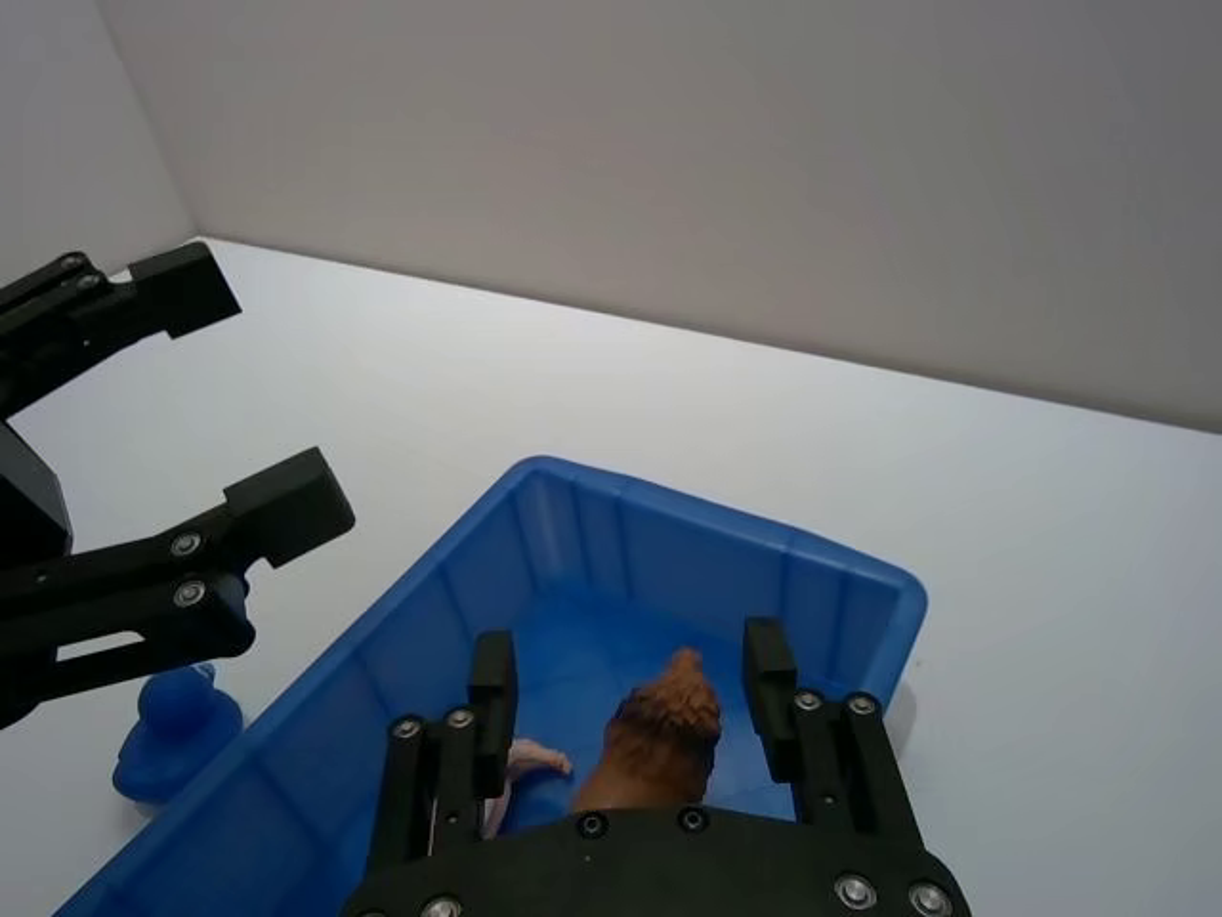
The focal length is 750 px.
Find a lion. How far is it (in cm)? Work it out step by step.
Location: (659, 736)
Endpoints: (609, 719), (712, 765)
Apparent span = √((712 − 609)² + (765 − 719)²) = 113 px
Actual span ≈ 3.0 cm
Depth = focal length × actual span ÷ apparent span = 750 × 3.0 ÷ 113 = 19.9 cm
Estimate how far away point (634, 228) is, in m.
0.516
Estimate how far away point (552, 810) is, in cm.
28.2
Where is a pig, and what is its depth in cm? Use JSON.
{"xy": [533, 761], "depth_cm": 28.6}
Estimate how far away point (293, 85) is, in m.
0.583
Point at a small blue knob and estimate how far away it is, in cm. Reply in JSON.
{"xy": [184, 725], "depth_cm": 29.6}
